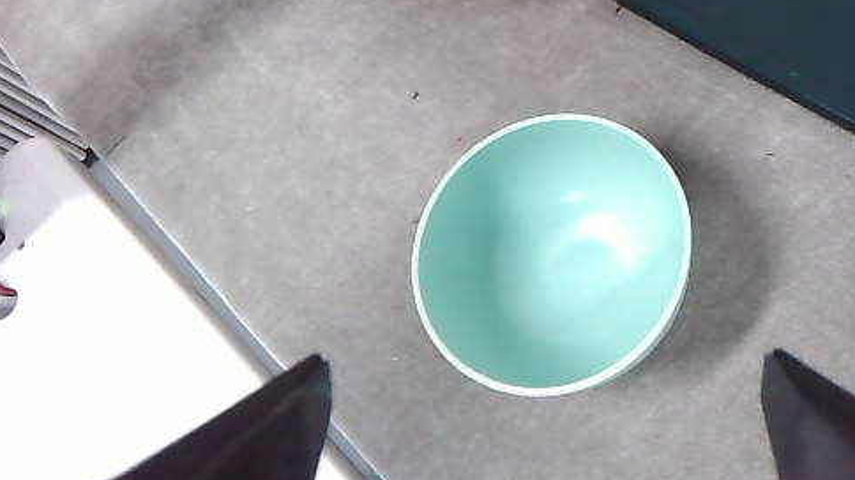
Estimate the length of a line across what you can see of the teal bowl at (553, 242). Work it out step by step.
Real span ~ 12.1 cm
Edge pixels: (551, 115), (551, 394)
Span in the image = 394 - 115 = 279 px
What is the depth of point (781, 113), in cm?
37.2
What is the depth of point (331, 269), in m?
0.420
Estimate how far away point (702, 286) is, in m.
0.353
